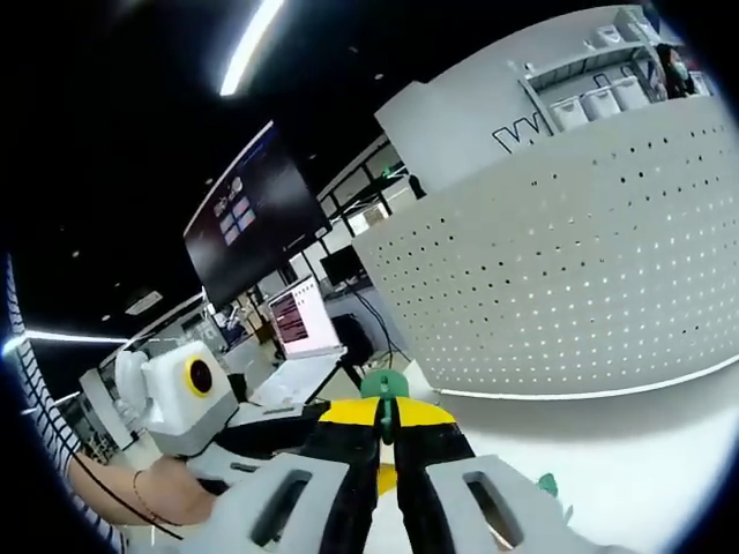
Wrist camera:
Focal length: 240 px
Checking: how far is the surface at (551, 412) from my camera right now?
~28.4 cm
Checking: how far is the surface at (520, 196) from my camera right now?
~22.7 cm
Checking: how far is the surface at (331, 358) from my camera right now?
~67.5 cm
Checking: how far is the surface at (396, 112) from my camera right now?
~240.7 cm
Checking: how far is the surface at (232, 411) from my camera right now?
~14.2 cm
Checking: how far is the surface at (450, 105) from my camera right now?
~208.0 cm
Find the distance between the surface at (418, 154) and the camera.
~253.5 cm
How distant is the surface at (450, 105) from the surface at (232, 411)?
~294.5 cm
